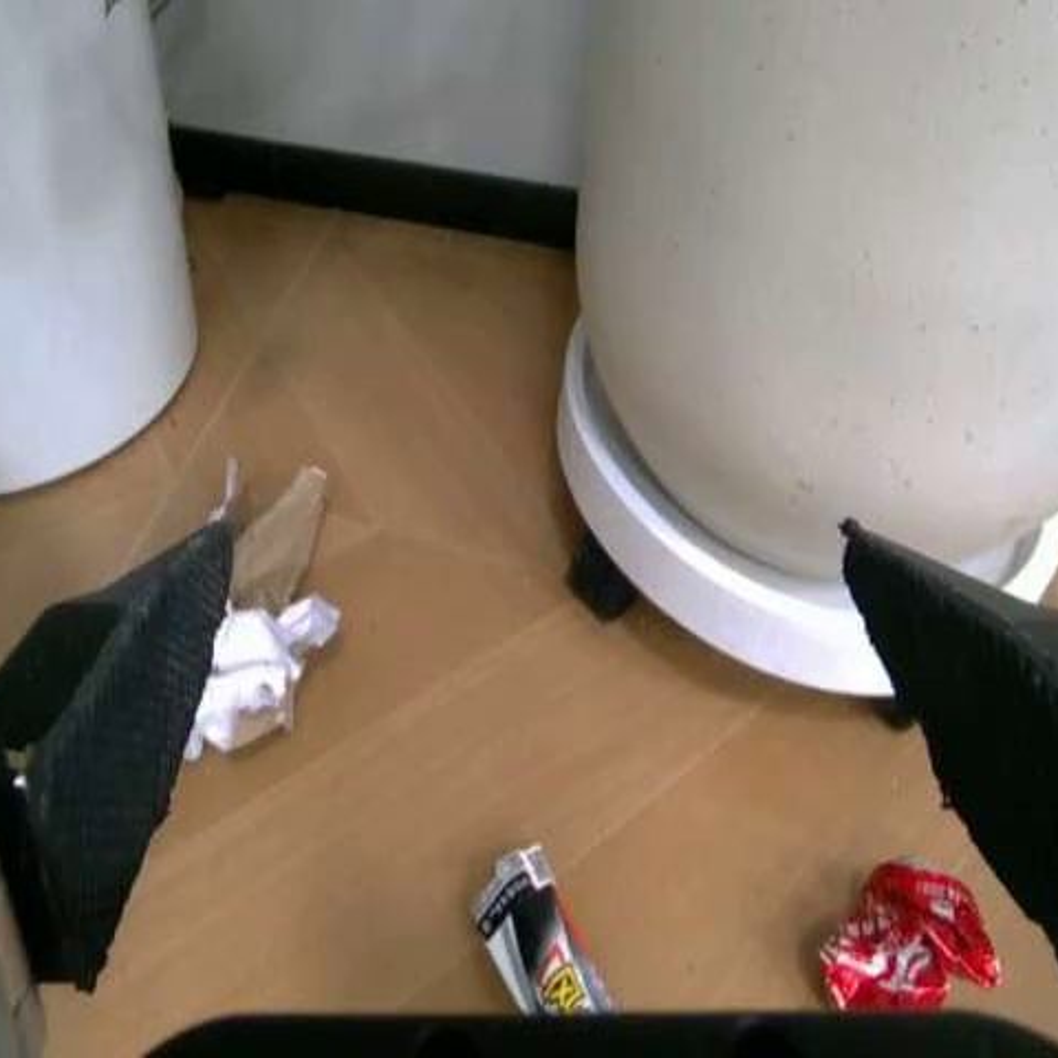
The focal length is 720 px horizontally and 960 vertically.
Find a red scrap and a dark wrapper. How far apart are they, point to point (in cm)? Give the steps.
Red scrap: pixel (909, 937), depth ≈ 40.6 cm
Dark wrapper: pixel (534, 948), depth ≈ 41.9 cm
Gap in the image plane ≈ 21.4 cm
Depth gap = 41.9 − 40.6 = 1.3 cm
Straight-line distance = √(gap in the image plane² + depth gap²) = √(21.4² + 1.3²) = 21.4 cm
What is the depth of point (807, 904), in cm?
46.4
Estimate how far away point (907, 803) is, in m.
0.504
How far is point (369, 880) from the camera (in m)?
0.468
